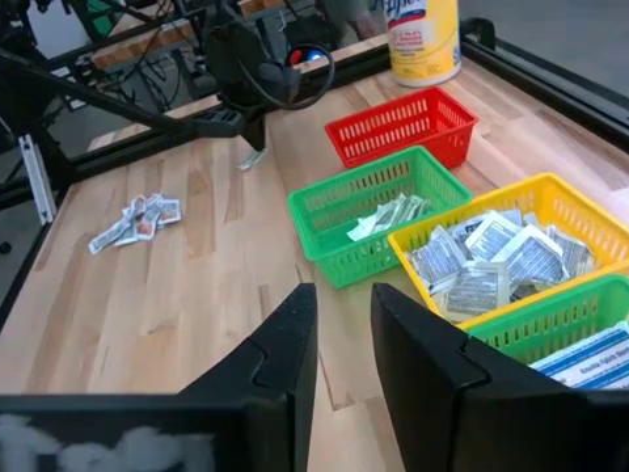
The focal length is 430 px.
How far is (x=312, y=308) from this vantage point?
92mm

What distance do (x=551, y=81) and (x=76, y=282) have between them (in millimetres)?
663

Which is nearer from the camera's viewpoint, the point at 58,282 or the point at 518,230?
the point at 518,230

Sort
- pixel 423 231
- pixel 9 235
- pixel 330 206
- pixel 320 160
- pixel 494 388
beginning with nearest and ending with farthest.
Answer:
pixel 494 388 < pixel 423 231 < pixel 330 206 < pixel 320 160 < pixel 9 235

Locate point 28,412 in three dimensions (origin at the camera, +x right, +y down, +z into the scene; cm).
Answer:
(-2.3, 1.4, 3.4)

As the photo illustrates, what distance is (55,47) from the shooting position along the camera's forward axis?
71.94 inches

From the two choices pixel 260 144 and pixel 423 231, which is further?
pixel 260 144

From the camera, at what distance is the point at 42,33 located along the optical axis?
1.802 meters

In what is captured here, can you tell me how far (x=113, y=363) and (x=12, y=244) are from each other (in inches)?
106.22

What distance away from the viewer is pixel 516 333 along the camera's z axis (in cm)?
28.4

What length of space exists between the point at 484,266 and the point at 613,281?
80 mm

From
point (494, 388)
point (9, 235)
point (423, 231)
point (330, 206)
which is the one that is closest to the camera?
point (494, 388)

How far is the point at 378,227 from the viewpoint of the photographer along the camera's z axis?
423mm

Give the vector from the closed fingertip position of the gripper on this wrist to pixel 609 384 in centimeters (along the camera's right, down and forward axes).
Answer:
(16.8, 7.1, 14.4)

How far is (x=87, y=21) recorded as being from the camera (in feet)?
5.609

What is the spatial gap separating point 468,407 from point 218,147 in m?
0.698

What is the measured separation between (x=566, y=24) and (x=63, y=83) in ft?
10.029

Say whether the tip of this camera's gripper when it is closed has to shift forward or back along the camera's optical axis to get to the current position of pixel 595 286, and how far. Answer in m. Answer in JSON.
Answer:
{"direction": "forward", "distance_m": 0.166}

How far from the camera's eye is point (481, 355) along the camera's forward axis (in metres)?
0.071

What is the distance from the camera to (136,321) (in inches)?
17.67

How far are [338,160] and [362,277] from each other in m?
0.228

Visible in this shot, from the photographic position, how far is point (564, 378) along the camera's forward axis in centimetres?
26.4

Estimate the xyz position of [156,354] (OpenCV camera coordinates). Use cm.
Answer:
(-15.3, 11.4, 40.8)

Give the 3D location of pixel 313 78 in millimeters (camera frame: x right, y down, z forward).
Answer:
(-1, -287, 768)

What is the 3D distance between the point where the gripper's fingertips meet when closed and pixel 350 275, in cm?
28.4

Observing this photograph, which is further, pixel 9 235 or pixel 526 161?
pixel 9 235

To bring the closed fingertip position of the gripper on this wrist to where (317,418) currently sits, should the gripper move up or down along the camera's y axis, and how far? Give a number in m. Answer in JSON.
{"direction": "down", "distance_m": 0.119}
